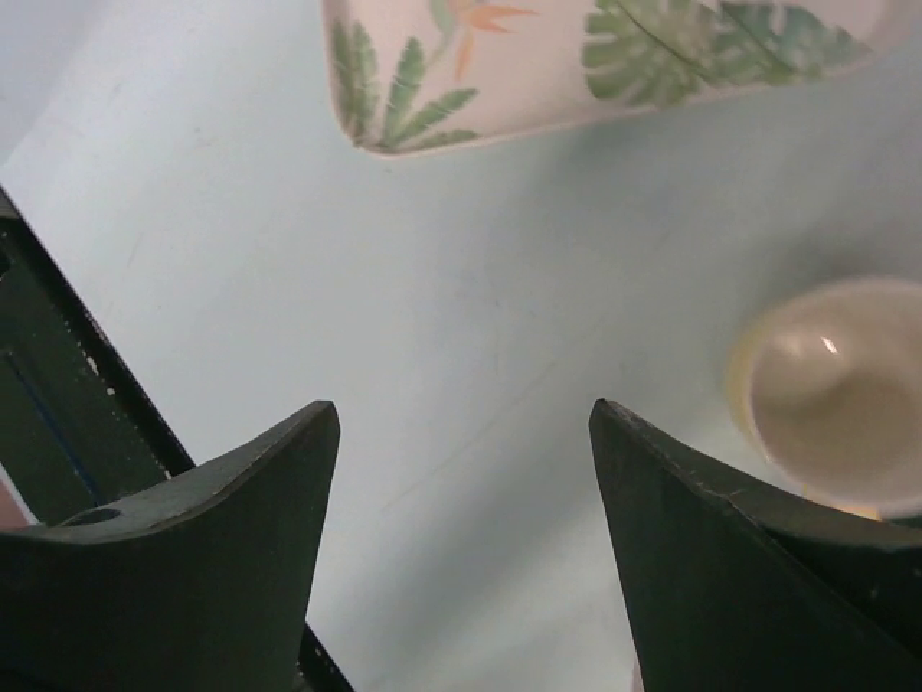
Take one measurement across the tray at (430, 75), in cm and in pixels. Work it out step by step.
Real size ≈ 26.6 cm
Edges: (330, 77), (818, 77)
Size in the image = 818 − 330 = 488 px
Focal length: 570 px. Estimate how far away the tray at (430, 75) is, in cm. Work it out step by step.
Depth = focal length × real size ÷ size in the image = 570 × 26.6 ÷ 488 = 31.1 cm
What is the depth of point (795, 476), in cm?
20.0
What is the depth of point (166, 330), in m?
0.39
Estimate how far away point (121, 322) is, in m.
0.40
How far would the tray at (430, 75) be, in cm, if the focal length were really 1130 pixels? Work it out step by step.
Depth = focal length × real size ÷ size in the image = 1130 × 26.6 ÷ 488 = 61.6 cm
